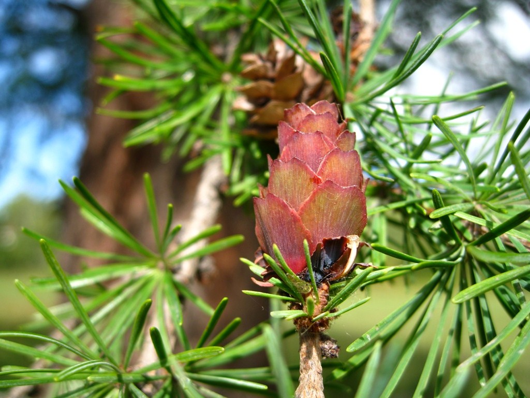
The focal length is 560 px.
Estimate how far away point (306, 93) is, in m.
0.121
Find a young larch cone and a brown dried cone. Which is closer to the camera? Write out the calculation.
Young larch cone: at (312, 195), depth ≈ 8.3 cm
Brown dried cone: at (277, 87), depth ≈ 12.1 cm
Comparison: 8.3 < 12.1
Closer to the camera: young larch cone
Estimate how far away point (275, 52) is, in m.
0.125
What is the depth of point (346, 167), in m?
0.085
